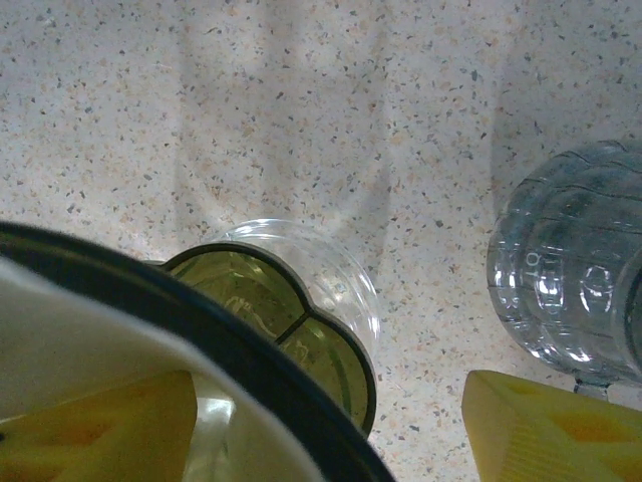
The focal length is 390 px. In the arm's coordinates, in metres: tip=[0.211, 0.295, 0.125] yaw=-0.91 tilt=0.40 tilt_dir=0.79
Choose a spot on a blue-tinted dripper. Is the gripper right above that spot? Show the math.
Blue-tinted dripper: pixel (567, 291)
Going straight down, the gripper lands at: (331, 368)
Error right in the image ~ 0.083 m
Error up in the image ~ 0.014 m
Image right, in the arm's axes = (cos(yaw), sin(yaw)) = (cos(-0.91), sin(-0.91)) = (0.614, -0.790)
Image up, in the arm's axes = (-sin(yaw), cos(yaw)) = (0.790, 0.614)
Move = error right * image right + error up * image up = 0.083 * (0.614, -0.790) + 0.014 * (0.790, 0.614) = (0.062, -0.057) m
New position = tip + move = (0.211, 0.295) + (0.062, -0.057) = (0.273, 0.238) m
Length of the move = sqrt(0.062**2 + (-0.057)**2) = 0.084 m
Lined up (within 0.02 m)? 0.084 >= 0.02, so no
